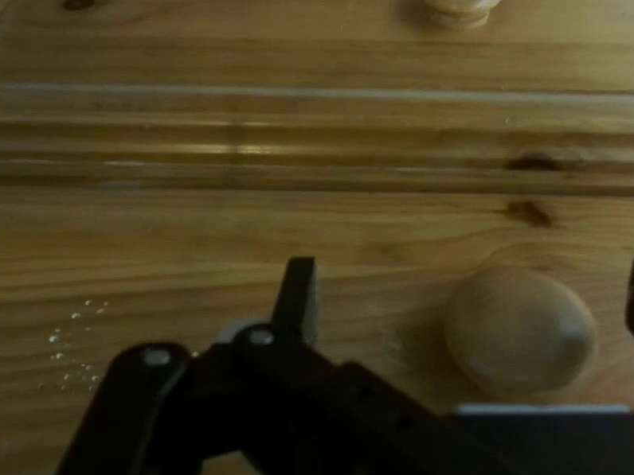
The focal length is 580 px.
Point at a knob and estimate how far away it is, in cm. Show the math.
Position in the image: (520, 330)
Endpoints: (458, 285), (575, 378)
Span in pixels = sqrt((575 - 458)^2 + (378 - 285)^2) = 149 px
True span ≈ 4.6 cm
Depth = focal length * true span / span in pixels = 580 * 4.6 / 149 = 17.9 cm
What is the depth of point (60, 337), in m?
0.195
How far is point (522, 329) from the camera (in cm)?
18.2
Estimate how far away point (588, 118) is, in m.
0.256
